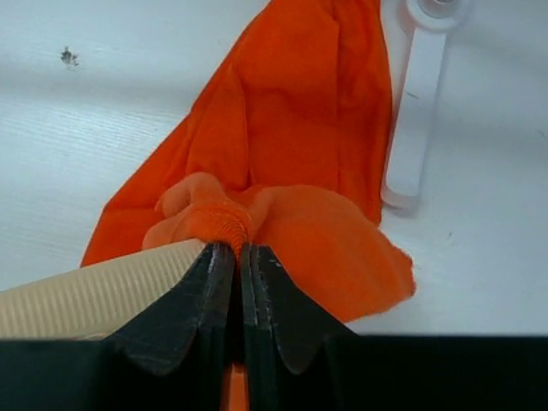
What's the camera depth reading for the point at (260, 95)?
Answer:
45 cm
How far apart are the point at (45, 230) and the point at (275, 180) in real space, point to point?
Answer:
21 cm
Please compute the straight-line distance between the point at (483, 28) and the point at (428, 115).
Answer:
11 cm
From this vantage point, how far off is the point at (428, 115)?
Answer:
46 cm
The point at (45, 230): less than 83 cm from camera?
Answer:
Yes
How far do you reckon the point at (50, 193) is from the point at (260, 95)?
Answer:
21 cm
